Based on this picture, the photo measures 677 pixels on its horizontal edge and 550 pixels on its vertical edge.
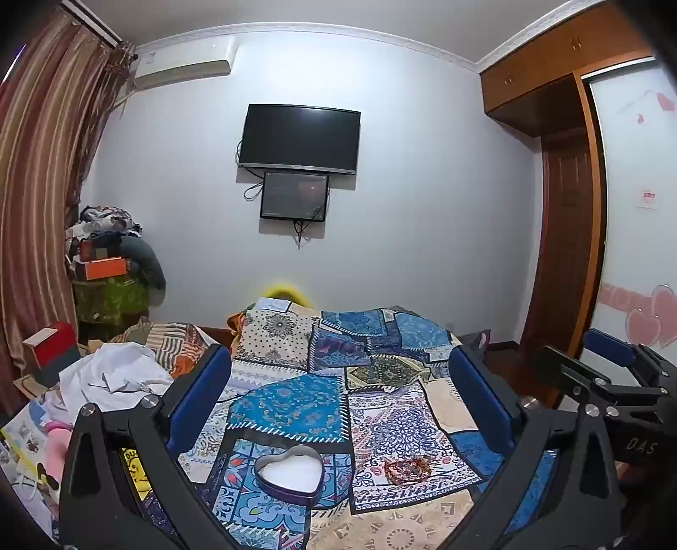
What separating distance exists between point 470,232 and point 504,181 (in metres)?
0.587

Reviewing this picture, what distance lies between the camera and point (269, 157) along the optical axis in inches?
56.15

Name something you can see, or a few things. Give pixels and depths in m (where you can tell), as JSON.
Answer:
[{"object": "red box", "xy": [47, 347]}, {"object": "wooden wardrobe", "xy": [567, 237]}, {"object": "TV", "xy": [301, 140], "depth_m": 1.434}, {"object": "patchwork bedspread", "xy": [296, 402], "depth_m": 0.467}, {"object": "purple heart-shaped tin", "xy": [290, 474], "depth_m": 0.277}]

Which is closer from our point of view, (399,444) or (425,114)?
(399,444)

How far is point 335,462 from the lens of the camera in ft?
1.078

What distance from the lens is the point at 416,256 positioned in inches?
68.09

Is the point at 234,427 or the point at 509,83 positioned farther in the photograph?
the point at 509,83

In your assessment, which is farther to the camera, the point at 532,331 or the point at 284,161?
the point at 532,331

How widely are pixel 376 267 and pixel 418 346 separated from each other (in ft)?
2.879

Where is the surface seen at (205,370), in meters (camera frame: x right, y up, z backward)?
(-0.053, -0.039, -0.088)

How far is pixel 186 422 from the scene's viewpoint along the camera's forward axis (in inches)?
2.67

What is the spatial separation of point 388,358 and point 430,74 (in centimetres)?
205.0

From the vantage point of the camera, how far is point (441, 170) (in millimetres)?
1646

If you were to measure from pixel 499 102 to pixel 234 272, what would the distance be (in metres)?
2.333

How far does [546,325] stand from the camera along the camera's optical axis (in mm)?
1592

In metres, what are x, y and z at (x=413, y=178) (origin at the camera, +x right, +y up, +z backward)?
(0.501, 0.640, -1.632)

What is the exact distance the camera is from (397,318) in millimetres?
1024

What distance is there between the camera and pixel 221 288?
1.593 m
